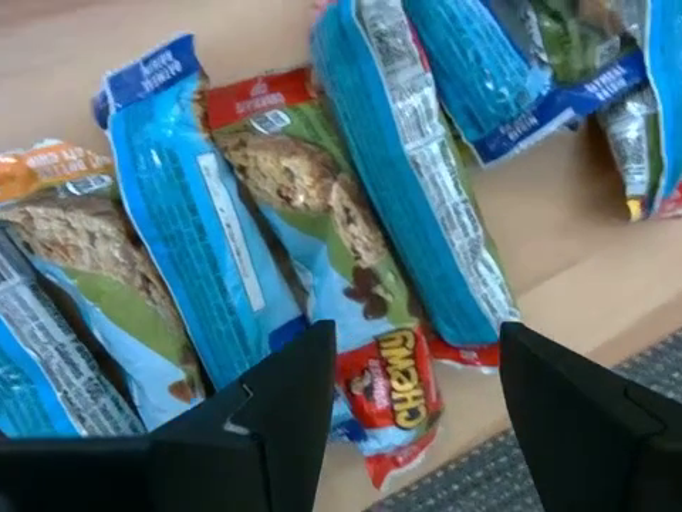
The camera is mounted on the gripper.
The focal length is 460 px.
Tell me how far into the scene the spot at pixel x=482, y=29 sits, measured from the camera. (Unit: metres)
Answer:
0.13 metres.
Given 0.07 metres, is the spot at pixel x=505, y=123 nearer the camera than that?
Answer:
No.
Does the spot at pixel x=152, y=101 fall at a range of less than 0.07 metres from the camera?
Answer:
No.
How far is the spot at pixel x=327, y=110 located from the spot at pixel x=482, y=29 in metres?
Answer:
0.05 metres.
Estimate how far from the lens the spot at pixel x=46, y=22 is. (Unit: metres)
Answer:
0.14 metres.
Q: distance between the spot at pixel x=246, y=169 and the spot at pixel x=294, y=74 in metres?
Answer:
0.04 metres.
